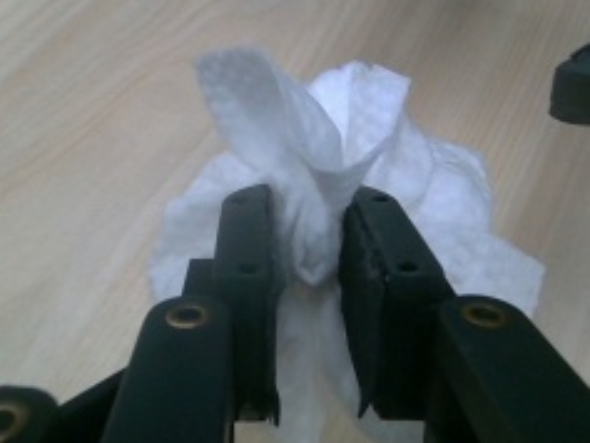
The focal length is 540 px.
Of point (431,118) and the crumpled white tissue at (374,123), the one in front from the camera's view is the crumpled white tissue at (374,123).
The distance from the camera to point (421,175) is 10.3cm.
Seen from the camera, point (576,347) lies at a depth of 16.1cm.
The distance from the camera to point (588,135) exceeds that to point (115,210) by 4.6cm.
A straight line from the crumpled white tissue at (374,123) to point (115,210) would be 8.2cm long.
